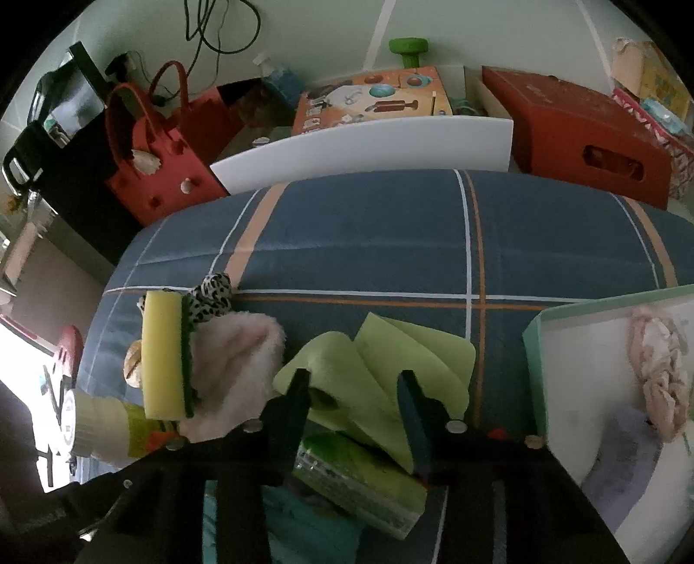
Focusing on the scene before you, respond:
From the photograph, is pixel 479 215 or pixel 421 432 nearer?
pixel 421 432

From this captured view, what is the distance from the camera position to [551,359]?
130 millimetres

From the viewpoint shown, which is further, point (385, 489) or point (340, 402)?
point (340, 402)

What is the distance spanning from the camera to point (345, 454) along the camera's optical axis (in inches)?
4.44

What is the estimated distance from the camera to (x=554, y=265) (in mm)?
159

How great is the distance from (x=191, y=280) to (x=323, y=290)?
0.530ft

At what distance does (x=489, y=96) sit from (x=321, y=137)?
25.7 centimetres

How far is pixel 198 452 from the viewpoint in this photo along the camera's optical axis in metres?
0.063

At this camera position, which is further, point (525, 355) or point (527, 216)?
point (527, 216)

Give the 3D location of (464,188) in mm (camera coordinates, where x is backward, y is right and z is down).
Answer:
(-217, 106, -110)

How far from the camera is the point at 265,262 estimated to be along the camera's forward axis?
232mm

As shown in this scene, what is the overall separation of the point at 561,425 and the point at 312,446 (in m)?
0.143

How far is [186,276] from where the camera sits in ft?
0.846

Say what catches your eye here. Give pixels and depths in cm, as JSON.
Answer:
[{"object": "plaid bedspread", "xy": [369, 234], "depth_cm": 21.6}, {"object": "leopard scrunchie", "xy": [210, 293], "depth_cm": 18.4}, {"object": "white tray", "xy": [535, 347], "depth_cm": 11.7}, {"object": "upright yellow sponge", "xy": [162, 355], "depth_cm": 11.7}, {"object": "green cloth", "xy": [382, 372], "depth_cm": 15.4}, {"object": "pink fluffy cloth", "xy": [234, 369], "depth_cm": 15.9}]

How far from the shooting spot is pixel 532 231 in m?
0.178

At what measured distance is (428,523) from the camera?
10.9 cm

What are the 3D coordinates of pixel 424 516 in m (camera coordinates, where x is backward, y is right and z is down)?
(-0.112, 0.041, 0.119)

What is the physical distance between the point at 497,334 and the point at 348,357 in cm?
9.6
